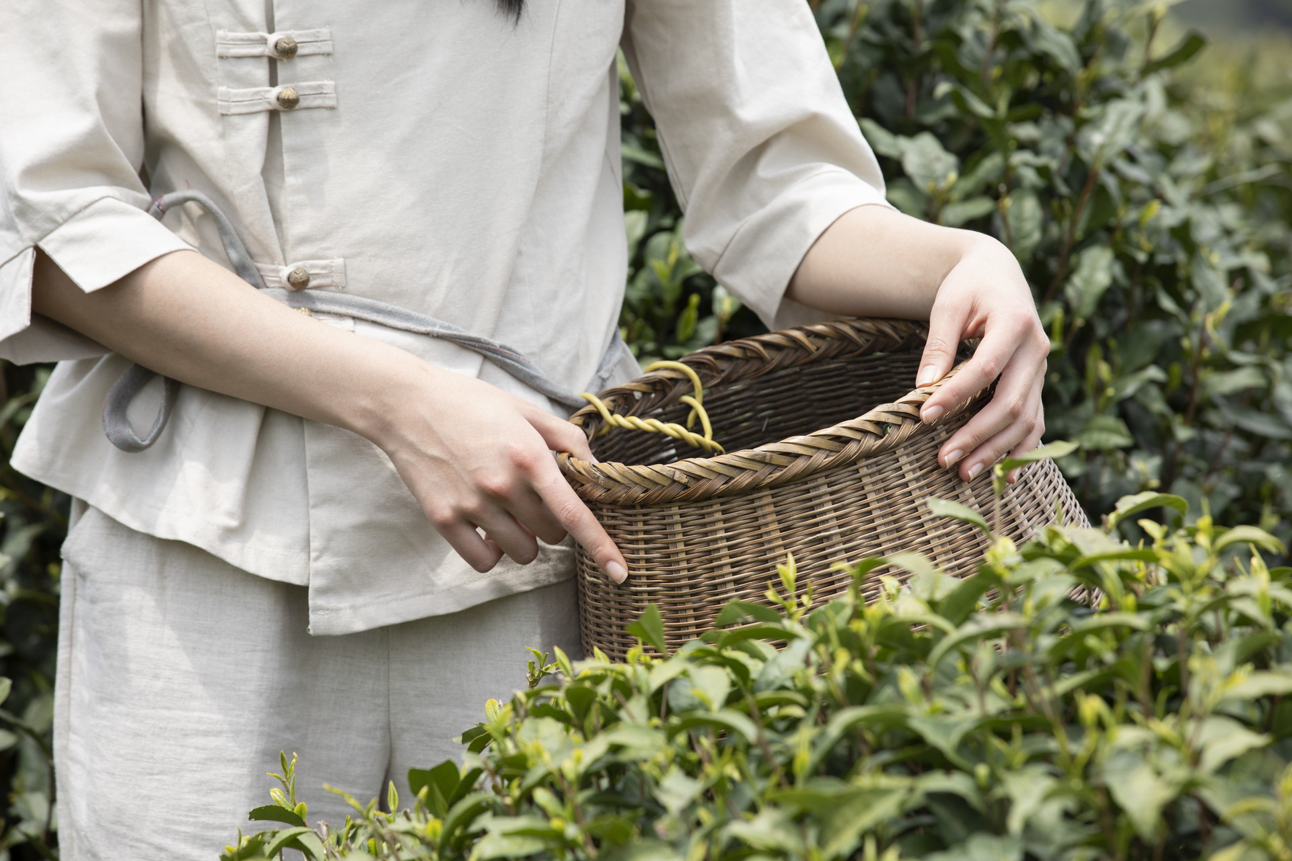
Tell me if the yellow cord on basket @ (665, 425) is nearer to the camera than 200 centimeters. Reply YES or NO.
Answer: YES.
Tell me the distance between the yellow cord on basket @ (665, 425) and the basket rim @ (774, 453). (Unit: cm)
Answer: About 12.2 centimeters.
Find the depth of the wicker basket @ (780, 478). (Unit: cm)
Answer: About 83.2 centimeters.
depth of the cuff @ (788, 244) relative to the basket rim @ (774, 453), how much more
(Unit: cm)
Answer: About 22.0 centimeters.
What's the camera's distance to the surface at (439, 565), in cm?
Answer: About 94.0 centimeters.
